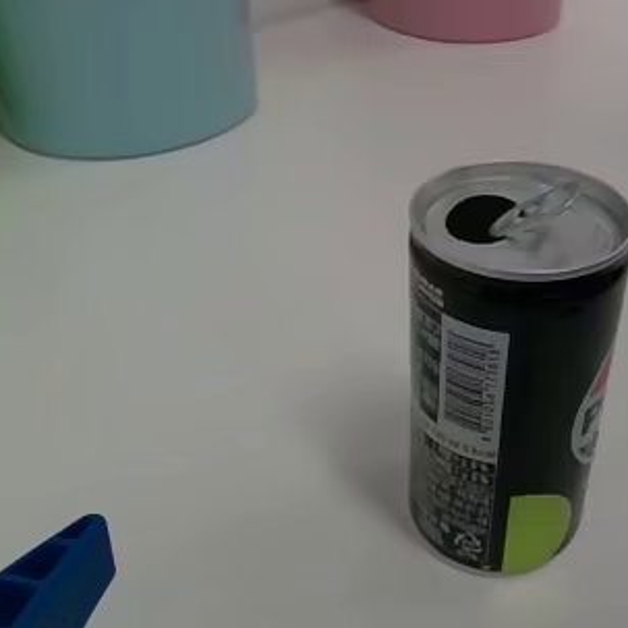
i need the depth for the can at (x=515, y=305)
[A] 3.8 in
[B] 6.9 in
[B]
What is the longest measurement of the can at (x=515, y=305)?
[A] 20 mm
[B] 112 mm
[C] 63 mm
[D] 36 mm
[B]
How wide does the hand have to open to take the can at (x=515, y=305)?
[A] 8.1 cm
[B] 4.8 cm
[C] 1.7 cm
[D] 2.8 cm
[B]
